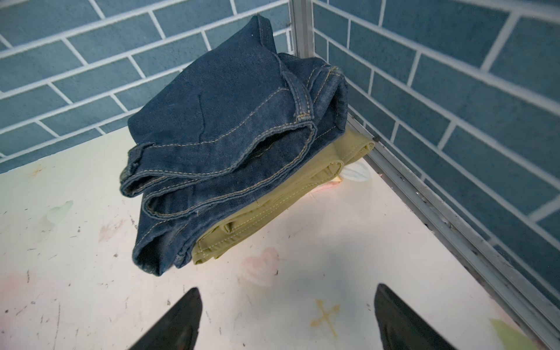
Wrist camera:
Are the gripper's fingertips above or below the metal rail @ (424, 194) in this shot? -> below
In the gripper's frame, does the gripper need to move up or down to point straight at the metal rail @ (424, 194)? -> down
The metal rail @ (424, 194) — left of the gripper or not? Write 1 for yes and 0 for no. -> 0
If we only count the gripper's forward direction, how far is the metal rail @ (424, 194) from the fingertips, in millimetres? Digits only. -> 159
